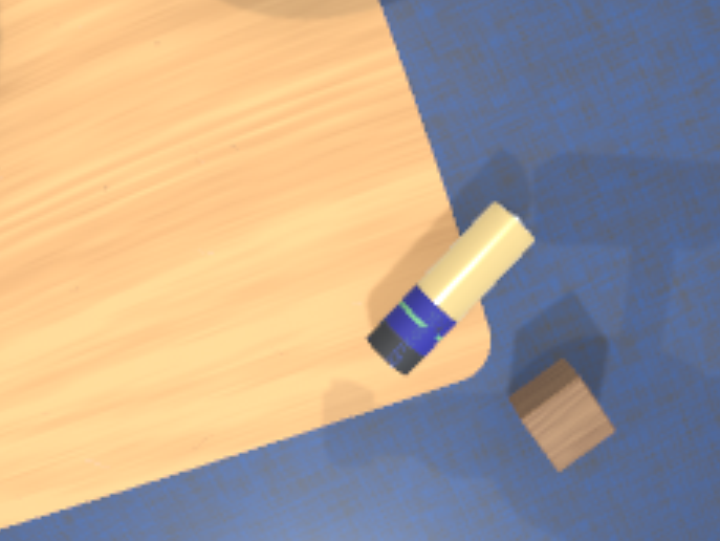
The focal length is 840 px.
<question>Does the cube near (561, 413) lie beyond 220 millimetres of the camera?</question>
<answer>yes</answer>
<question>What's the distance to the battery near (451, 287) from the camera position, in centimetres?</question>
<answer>30.1 centimetres</answer>
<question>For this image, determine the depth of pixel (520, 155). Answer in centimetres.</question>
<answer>31.6 centimetres</answer>
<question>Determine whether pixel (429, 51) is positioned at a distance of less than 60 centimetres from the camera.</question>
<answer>yes</answer>
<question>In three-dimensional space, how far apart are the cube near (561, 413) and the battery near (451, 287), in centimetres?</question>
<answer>6.3 centimetres</answer>
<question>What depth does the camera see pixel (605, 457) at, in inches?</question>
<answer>13.2 inches</answer>
